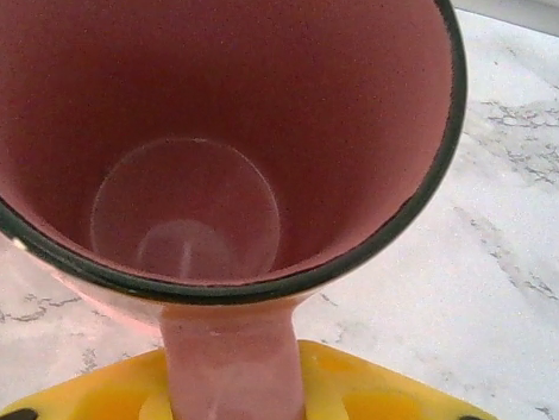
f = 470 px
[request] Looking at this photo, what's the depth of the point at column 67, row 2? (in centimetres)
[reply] ~9.5 cm
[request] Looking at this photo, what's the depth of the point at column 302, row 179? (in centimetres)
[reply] ~13.5 cm
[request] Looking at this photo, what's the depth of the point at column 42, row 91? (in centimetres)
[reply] ~9.9 cm
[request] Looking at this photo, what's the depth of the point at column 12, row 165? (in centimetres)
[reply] ~8.7 cm
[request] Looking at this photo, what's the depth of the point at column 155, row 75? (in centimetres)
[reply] ~12.8 cm
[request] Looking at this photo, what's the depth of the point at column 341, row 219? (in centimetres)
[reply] ~10.8 cm
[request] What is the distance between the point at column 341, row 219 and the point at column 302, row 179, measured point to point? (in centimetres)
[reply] ~3.1 cm
